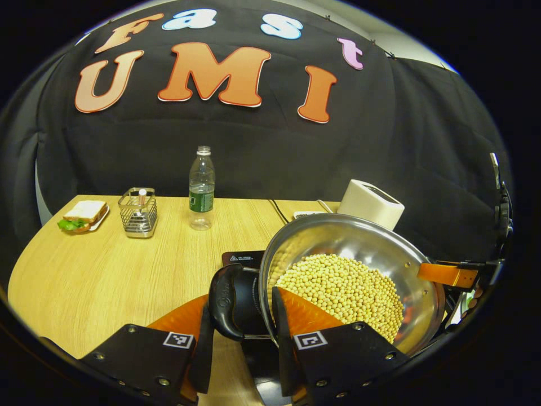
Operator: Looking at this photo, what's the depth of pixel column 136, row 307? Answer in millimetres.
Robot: 179
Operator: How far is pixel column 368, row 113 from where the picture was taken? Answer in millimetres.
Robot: 667
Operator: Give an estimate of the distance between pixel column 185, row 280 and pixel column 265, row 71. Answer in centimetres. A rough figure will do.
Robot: 75
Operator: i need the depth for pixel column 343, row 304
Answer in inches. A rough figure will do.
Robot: 7
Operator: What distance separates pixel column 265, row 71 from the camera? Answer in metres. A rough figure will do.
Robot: 0.49
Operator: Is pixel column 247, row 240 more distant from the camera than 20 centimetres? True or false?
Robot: True
